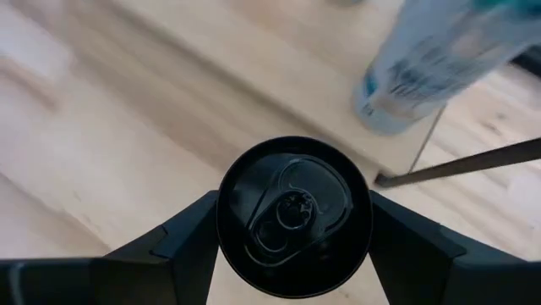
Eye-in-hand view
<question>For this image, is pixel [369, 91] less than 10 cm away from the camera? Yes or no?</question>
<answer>No.</answer>
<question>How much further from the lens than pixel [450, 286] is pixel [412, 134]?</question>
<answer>Estimated 16.9 cm.</answer>
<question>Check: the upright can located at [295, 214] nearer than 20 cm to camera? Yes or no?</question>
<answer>Yes.</answer>
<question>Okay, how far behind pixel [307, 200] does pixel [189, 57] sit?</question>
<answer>Something like 19.4 cm.</answer>
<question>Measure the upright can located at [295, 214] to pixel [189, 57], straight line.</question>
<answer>Looks like 24.8 cm.</answer>
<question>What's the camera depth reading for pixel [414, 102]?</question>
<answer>Somewhere near 17.1 cm.</answer>
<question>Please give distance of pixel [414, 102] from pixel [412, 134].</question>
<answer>Just about 6.7 cm.</answer>
